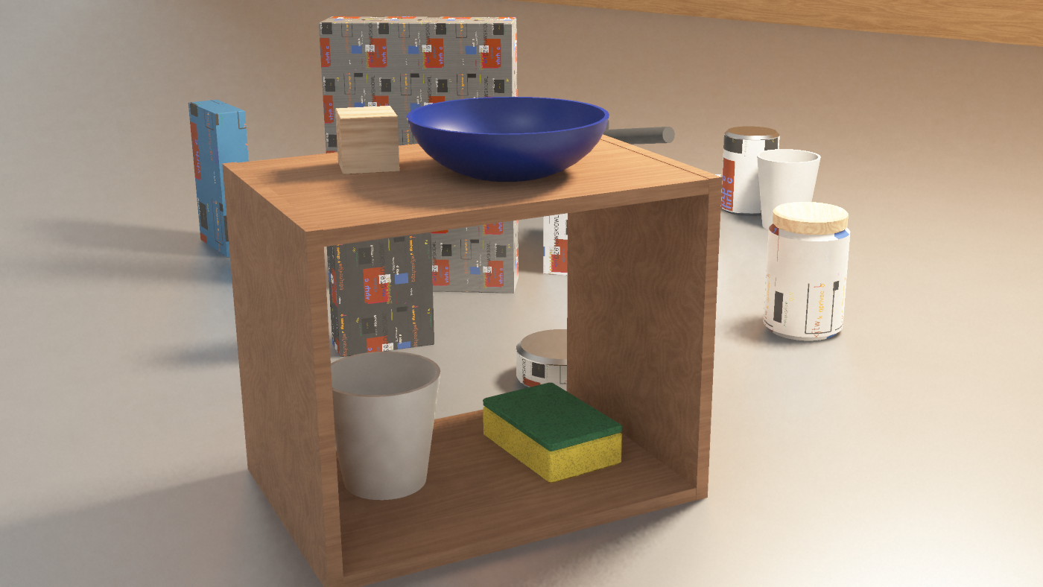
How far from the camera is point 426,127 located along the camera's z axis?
84.2 cm

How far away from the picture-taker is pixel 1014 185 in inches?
73.68

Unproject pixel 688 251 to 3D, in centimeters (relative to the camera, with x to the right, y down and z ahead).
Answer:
(12.0, -3.0, 90.9)

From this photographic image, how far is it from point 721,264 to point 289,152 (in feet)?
2.94

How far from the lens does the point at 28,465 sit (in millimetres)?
1014

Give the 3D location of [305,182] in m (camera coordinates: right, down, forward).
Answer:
(-0.148, -0.076, 0.869)

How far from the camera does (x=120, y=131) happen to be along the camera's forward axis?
2294 millimetres

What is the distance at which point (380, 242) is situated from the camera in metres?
1.21

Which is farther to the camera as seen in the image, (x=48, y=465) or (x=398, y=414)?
(x=48, y=465)

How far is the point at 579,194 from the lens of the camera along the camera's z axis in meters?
0.83

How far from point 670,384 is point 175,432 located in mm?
423

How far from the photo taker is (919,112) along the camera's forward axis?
2.42 m

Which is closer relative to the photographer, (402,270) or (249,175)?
(249,175)

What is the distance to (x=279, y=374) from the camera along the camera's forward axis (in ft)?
2.83

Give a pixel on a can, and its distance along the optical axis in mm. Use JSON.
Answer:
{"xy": [744, 167], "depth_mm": 1693}

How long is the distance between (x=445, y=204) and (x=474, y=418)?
0.30 metres

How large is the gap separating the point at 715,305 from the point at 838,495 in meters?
0.18

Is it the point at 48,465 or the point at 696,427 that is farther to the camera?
the point at 48,465
